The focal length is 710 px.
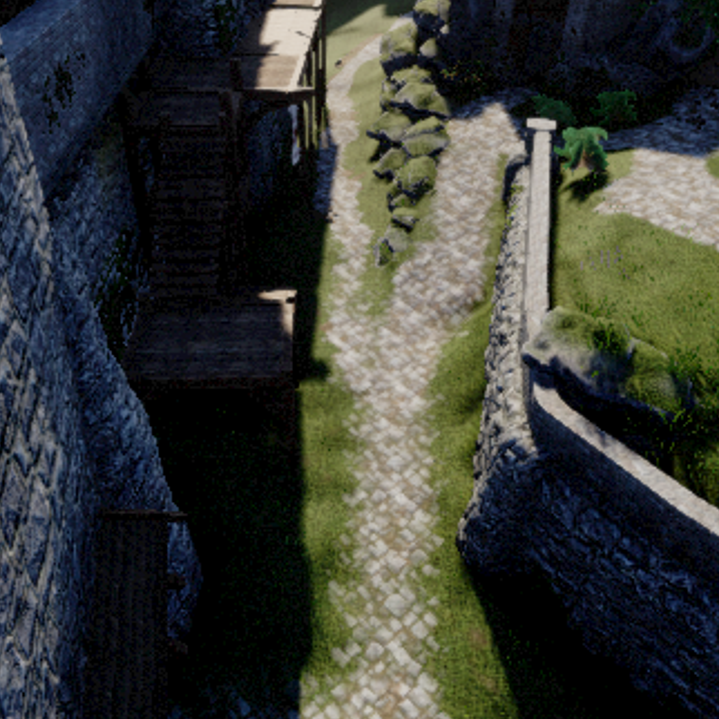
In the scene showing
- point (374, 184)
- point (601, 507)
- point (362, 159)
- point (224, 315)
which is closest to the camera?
point (601, 507)

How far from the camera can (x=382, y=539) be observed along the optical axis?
17355 millimetres

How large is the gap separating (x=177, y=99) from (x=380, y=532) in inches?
592

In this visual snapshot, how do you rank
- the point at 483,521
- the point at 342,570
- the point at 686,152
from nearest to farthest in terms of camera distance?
the point at 483,521
the point at 342,570
the point at 686,152

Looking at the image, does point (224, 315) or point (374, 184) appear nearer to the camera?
point (224, 315)

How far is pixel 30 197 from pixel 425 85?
1037 inches

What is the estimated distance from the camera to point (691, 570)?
1244 cm

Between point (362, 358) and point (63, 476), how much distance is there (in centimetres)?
1289

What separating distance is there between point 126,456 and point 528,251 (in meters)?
11.3

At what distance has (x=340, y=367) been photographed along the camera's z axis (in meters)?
21.6

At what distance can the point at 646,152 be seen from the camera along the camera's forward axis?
24107mm

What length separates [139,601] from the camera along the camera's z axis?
11127 mm

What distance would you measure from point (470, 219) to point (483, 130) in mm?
6400

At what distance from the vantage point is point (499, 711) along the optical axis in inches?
561

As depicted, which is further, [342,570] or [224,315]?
[224,315]

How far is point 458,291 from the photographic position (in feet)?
78.0

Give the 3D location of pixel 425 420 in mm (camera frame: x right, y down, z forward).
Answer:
(1809, 1631, 20005)

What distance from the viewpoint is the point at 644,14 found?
30898 millimetres

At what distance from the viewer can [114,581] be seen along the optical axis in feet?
35.6

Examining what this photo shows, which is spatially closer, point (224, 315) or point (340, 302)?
point (224, 315)

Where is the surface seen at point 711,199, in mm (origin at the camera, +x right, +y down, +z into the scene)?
(10311, -4756, 20856)

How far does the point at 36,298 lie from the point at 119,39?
13.4m

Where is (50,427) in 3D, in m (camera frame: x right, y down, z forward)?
(-4.10, 0.87, 9.48)
